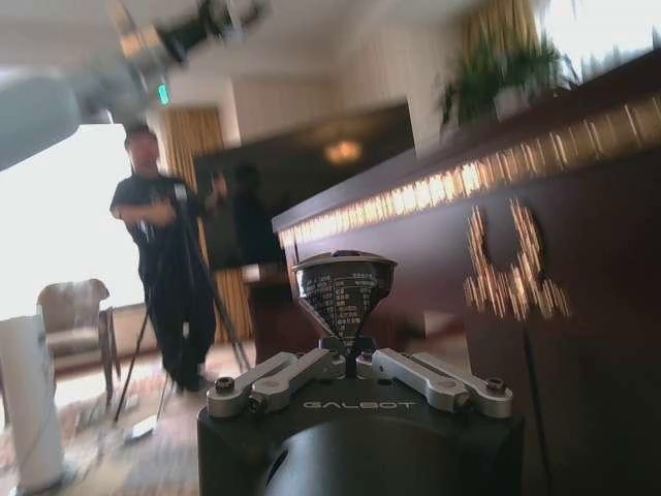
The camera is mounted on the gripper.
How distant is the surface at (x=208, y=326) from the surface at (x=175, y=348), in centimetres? The segment joining the surface at (x=175, y=348) and the surface at (x=208, y=326) has a length of 22.2 centimetres.
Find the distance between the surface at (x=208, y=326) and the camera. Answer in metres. The distance from the camera to the surface at (x=208, y=326) is 2.419 metres.
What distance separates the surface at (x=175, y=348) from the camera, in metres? The depth of the surface at (x=175, y=348) is 2.332 metres.
